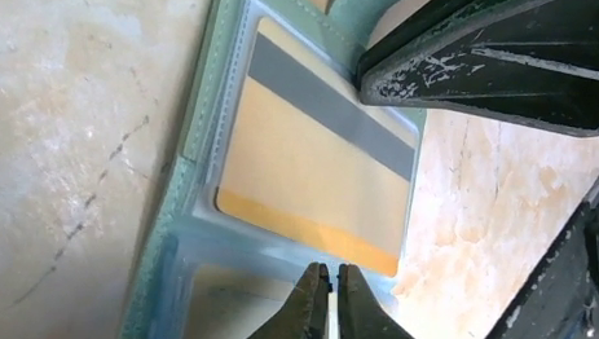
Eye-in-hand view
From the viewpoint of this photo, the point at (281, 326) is 98 mm away.
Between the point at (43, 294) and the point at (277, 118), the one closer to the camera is the point at (43, 294).
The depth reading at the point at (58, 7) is 120 mm.
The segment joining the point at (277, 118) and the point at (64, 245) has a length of 65 mm.
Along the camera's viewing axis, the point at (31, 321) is 115 mm out.
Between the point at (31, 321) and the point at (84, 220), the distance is 23 mm.
